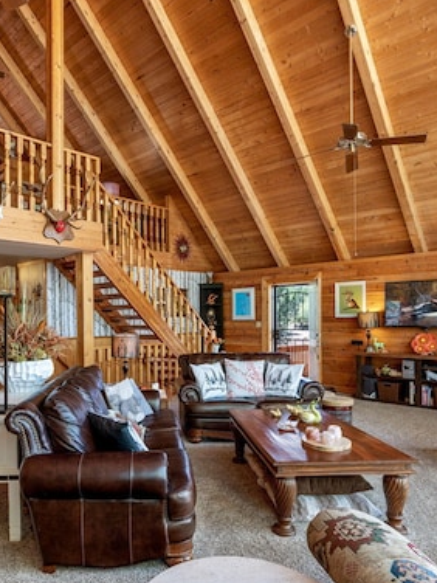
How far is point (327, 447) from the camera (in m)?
2.931
